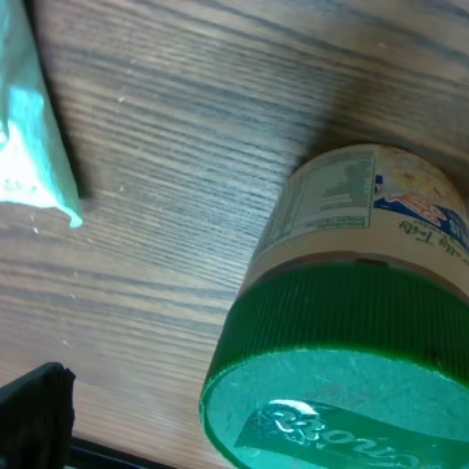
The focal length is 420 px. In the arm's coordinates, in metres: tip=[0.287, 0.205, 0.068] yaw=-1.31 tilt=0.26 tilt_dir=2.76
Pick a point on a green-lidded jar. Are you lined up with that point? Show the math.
Green-lidded jar: pixel (353, 383)
Going straight down, the gripper lands at: (294, 387)
Error right in the picture ≈ 0.013 m
Error up in the picture ≈ 0.014 m
Picture right, in the arm's axes = (cos(yaw), sin(yaw)) = (cos(-1.31), sin(-1.31)) = (0.258, -0.966)
Picture up, in the arm's axes = (-sin(yaw), cos(yaw)) = (0.966, 0.258)
Move = error right · picture right + error up · picture up = 0.013 · (0.258, -0.966) + 0.014 · (0.966, 0.258) = (0.017, -0.009) m
Goal = tip + move = (0.287, 0.205) + (0.017, -0.009) = (0.304, 0.196) m
Length of the move = √(0.017² + (-0.009)²) = 0.019 m
Lined up (within 0.02 m)? 0.019 < 0.02, so yes
